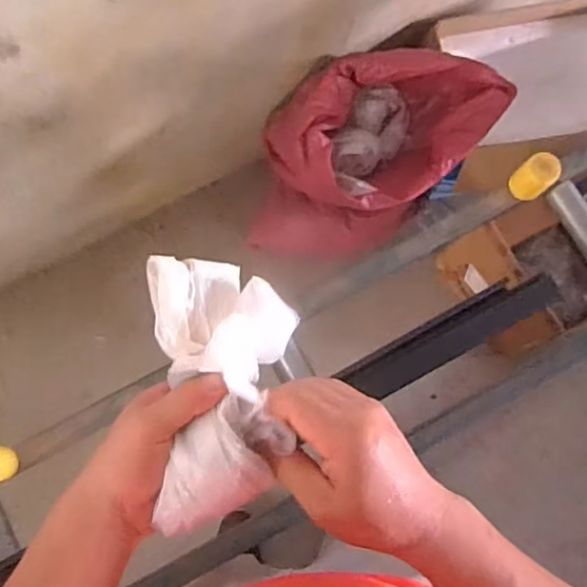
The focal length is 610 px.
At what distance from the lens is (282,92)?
4.780 feet

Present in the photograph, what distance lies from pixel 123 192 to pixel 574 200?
98.0 cm

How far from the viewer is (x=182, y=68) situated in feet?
3.842

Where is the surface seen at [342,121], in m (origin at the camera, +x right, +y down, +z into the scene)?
(0.094, -0.343, 1.272)

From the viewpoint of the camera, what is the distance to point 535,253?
1.377 meters

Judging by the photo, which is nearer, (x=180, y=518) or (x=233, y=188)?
(x=180, y=518)

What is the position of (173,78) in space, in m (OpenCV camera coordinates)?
(-0.236, -0.409, 1.185)

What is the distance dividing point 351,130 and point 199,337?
93.9 centimetres

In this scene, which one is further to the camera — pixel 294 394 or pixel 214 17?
pixel 214 17

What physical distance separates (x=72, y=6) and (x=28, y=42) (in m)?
0.084

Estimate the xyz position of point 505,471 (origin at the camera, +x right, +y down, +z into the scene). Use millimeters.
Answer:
(560, 482, 1642)

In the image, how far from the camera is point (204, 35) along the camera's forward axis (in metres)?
1.123

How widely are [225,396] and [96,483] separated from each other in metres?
0.105

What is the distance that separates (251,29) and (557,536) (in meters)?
1.433

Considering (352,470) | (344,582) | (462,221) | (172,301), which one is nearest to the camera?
(352,470)

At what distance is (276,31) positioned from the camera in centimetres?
125.6

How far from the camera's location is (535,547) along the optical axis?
1.611m

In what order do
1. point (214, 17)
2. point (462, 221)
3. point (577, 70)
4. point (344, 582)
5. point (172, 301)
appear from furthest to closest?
point (577, 70), point (214, 17), point (462, 221), point (344, 582), point (172, 301)

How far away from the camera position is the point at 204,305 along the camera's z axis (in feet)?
1.377

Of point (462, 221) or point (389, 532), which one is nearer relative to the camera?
point (389, 532)

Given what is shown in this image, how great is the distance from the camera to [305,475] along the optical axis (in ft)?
1.255

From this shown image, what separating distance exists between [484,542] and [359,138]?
1.000 meters

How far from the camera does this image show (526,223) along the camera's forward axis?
134.7cm
